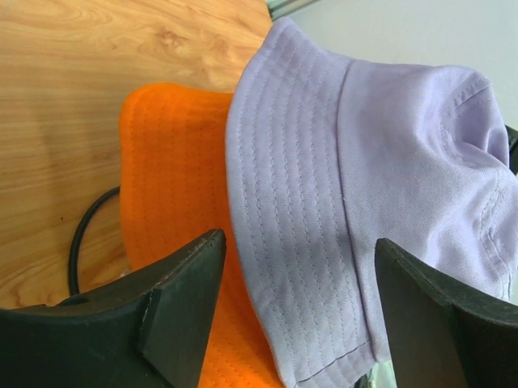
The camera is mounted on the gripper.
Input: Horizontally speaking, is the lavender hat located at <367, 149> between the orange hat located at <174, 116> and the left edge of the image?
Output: No.
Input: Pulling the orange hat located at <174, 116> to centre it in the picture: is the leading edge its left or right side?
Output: Right.
